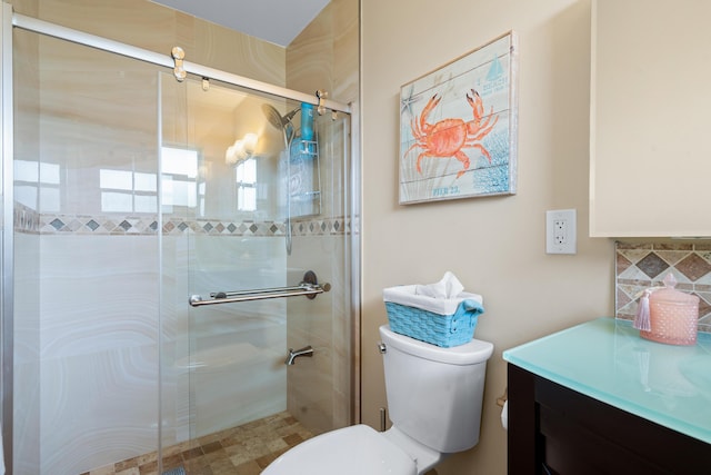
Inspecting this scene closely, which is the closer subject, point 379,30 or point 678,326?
point 678,326

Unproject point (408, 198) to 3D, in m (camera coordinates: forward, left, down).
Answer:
(1.32, -0.22, -0.16)

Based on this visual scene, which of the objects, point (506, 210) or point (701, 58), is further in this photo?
point (506, 210)

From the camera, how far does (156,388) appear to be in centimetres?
177

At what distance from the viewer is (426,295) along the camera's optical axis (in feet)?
3.59

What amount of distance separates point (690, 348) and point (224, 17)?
2509mm

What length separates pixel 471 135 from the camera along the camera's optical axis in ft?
3.54

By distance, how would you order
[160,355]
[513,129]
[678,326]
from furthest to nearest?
[160,355] → [513,129] → [678,326]

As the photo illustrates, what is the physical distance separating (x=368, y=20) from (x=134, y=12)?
1.30 m

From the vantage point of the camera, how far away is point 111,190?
5.58 feet

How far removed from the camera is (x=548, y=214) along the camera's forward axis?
3.01ft

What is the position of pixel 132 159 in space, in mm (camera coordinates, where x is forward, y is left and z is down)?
(1748, 1219, -426)

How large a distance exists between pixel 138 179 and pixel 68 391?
111 centimetres

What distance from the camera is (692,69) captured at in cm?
66

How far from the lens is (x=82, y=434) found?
5.28 feet

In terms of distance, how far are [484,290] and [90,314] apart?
6.19 feet

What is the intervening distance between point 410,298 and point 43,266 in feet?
5.70

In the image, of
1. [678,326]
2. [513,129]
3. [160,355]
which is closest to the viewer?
[678,326]

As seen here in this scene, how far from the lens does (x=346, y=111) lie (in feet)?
5.52

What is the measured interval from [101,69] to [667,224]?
2376mm

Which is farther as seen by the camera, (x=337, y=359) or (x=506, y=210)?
(x=337, y=359)

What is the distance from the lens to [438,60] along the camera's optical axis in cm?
123

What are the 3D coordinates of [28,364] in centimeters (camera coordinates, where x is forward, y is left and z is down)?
(144, 148, 57)
